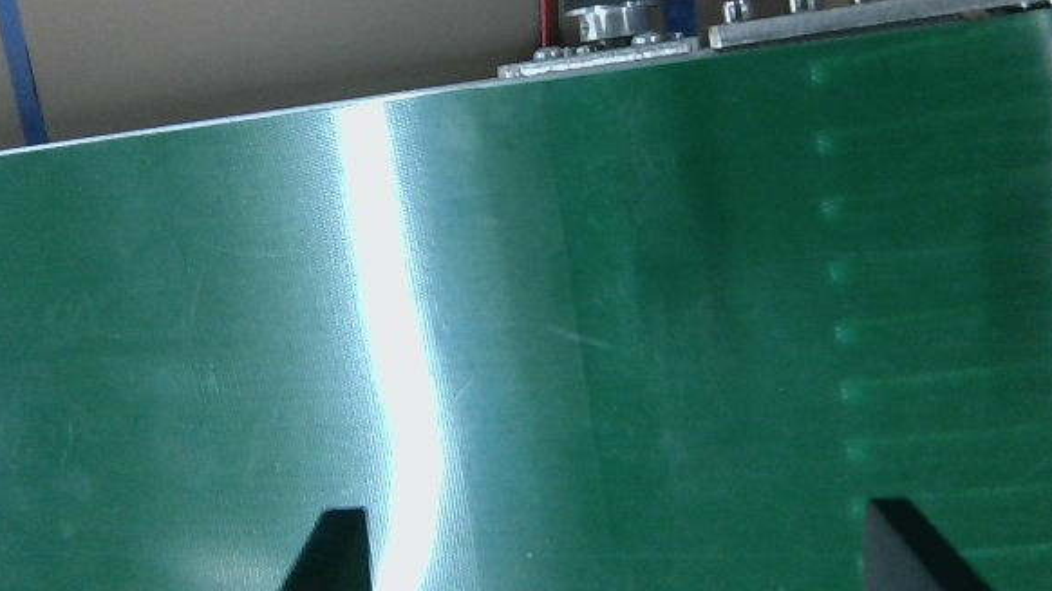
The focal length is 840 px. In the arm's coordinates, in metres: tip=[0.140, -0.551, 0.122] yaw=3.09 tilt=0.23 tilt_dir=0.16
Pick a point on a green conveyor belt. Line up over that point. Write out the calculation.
Green conveyor belt: at (613, 333)
Spot straight below the gripper: (645, 415)
Offset right in the image ≈ -0.008 m
Offset up in the image ≈ 0.022 m
Image right, in the arm's axes = (cos(yaw), sin(yaw)) = (cos(3.09), sin(3.09)) = (-0.999, 0.052)
Image up, in the arm's axes = (-sin(yaw), cos(yaw)) = (-0.052, -0.999)
Move = offset right × image right + offset up × image up = -0.008 × (-0.999, 0.052) + 0.022 × (-0.052, -0.999) = (0.007, -0.022) m
Target = tip + move = (0.140, -0.551) + (0.007, -0.022) = (0.147, -0.573) m
Distance to move = √(0.007² + (-0.022)²) = 0.023 m
Lined up to begin with (within 0.02 m)? 0.023 ≥ 0.02, so no
